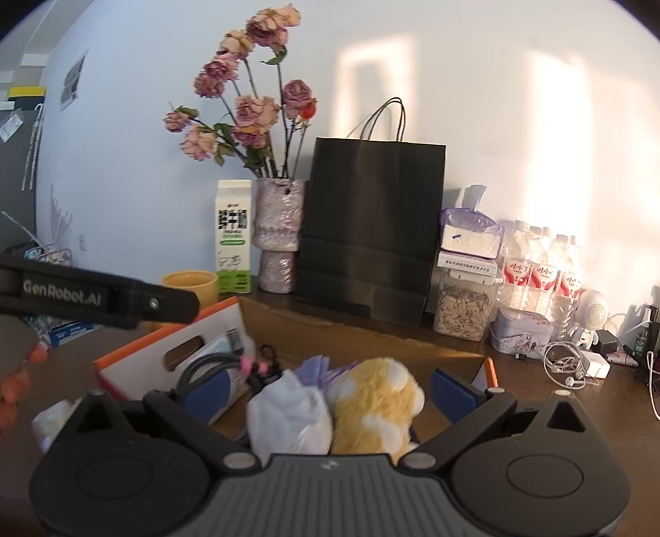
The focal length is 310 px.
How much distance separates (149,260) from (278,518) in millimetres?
1154

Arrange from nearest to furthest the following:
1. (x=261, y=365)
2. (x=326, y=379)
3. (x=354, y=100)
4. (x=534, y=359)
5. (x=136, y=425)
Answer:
(x=136, y=425) < (x=326, y=379) < (x=261, y=365) < (x=534, y=359) < (x=354, y=100)

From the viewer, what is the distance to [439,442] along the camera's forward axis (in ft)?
0.205

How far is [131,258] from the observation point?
1022 millimetres

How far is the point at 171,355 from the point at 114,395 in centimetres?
10.4

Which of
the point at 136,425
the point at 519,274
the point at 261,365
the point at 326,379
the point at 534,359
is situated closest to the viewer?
the point at 136,425

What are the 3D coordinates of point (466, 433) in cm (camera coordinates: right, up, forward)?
(3.3, -3.3, 6.5)

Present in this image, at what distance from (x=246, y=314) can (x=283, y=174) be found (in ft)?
1.025

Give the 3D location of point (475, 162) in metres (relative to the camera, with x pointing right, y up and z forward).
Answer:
(0.291, 0.272, 0.526)

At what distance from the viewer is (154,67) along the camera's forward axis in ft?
2.487

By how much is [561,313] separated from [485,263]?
0.248 metres

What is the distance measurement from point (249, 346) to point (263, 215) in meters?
0.370

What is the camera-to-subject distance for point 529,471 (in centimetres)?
4.5

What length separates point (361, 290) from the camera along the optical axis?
1.889 feet

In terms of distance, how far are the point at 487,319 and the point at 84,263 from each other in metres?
1.767

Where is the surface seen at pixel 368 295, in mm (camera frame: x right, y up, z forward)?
(70, 6, 571)

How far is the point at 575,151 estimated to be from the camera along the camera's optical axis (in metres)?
0.426

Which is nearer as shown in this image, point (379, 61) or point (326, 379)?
point (326, 379)

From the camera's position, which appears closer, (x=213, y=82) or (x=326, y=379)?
(x=326, y=379)

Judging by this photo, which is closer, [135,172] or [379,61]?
[379,61]

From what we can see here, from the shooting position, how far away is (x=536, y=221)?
0.507 meters

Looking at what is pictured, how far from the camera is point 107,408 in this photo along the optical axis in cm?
6.5

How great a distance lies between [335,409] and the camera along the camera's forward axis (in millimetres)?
211
